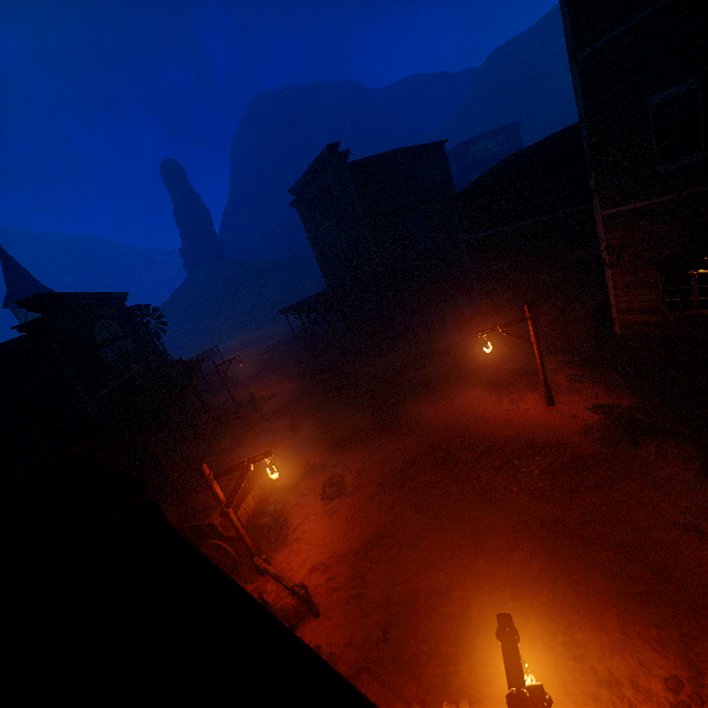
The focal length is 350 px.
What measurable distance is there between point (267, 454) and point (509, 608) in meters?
5.58

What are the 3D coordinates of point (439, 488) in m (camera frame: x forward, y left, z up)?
(9.58, -2.32, -3.64)

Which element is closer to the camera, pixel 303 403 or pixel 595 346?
pixel 595 346

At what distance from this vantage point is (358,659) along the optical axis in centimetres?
633

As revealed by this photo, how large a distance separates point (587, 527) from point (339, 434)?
917 centimetres

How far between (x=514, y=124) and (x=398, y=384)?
5122 centimetres

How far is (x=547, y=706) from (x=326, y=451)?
11220 millimetres

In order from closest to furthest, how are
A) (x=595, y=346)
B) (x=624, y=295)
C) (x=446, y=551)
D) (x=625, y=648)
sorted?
(x=625, y=648)
(x=446, y=551)
(x=624, y=295)
(x=595, y=346)

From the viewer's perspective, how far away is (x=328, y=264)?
30.7 metres

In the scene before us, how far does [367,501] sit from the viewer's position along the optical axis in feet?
33.2

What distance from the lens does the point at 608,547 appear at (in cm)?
658

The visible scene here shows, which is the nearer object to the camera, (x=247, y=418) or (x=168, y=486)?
(x=168, y=486)

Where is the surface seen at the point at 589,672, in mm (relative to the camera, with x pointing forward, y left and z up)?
(5074, -3370, -4559)

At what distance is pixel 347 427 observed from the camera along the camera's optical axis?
14.8 m

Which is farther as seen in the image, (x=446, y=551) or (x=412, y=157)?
(x=412, y=157)

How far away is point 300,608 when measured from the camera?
7332 millimetres

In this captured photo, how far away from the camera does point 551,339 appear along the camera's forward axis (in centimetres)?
1452

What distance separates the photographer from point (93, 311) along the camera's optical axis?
52.1 feet

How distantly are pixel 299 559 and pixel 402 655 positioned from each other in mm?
3637

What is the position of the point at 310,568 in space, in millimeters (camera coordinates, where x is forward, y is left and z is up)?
(8664, 1069, -5239)

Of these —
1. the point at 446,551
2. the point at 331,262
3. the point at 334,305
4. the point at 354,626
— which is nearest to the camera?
the point at 354,626

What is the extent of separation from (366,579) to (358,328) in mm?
20007

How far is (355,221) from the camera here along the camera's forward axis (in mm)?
23875
